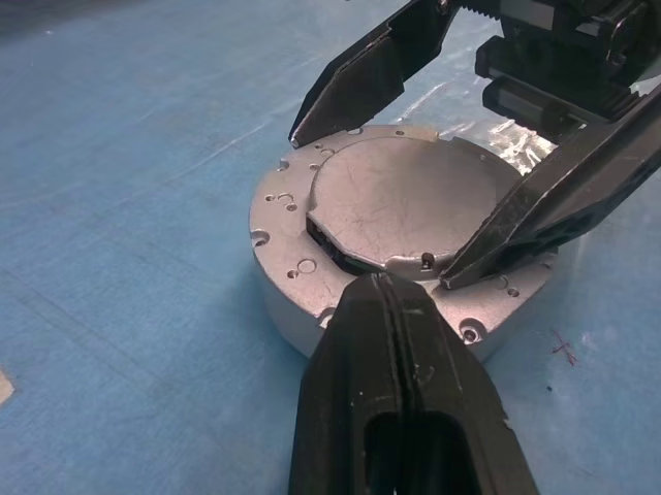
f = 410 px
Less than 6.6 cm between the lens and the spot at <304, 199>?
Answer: No
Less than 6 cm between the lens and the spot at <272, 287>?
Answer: No
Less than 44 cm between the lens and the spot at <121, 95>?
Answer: Yes
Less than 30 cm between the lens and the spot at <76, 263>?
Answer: Yes
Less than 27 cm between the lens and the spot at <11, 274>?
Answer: Yes
